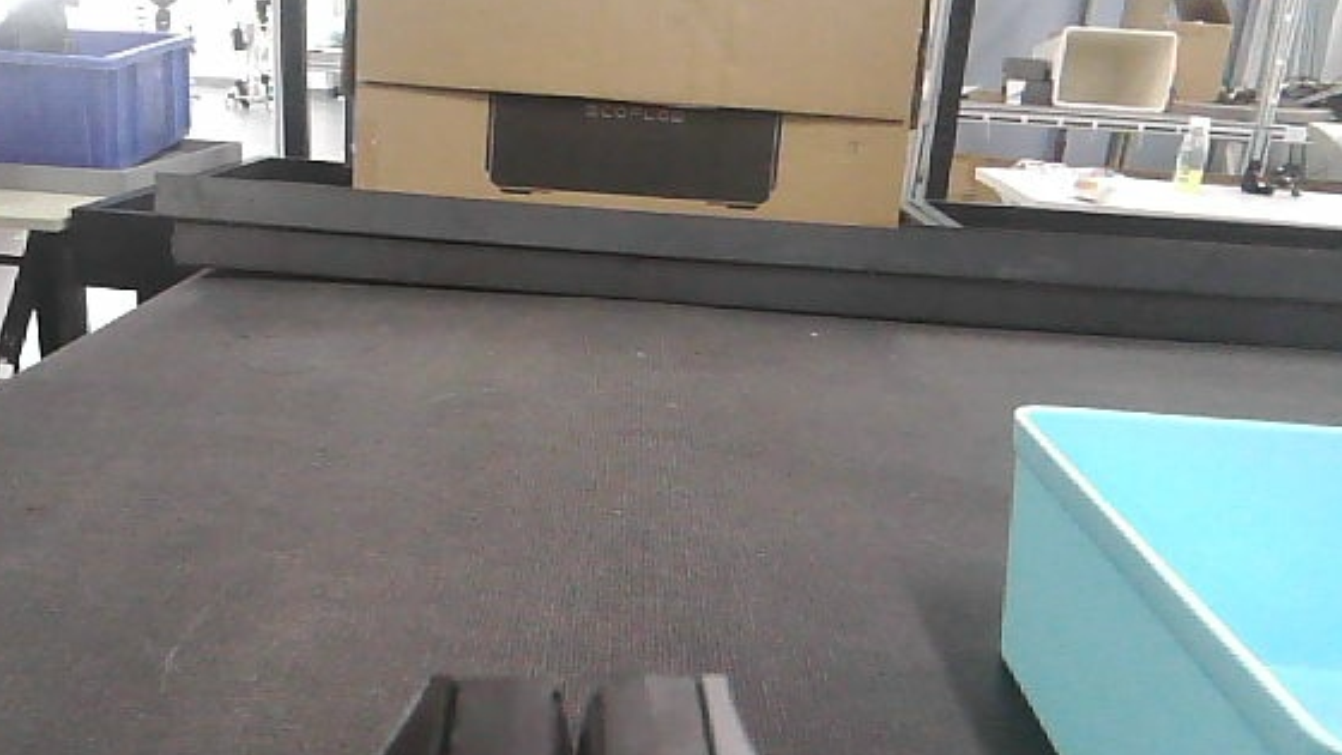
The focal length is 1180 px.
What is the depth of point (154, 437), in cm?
65.5
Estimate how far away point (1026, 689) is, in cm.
43.9
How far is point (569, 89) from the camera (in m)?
0.973
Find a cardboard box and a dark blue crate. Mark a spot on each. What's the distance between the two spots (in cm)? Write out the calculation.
Cardboard box: at (636, 65), depth ≈ 96.7 cm
Dark blue crate: at (34, 101), depth ≈ 152.9 cm
Offset in the image plane ≈ 74.3 cm
Depth offset = 152.9 - 96.7 = 56.2 cm
Total distance = √(offset in the image plane² + depth offset²) = √(74.3² + 56.2²) = 93.2 cm
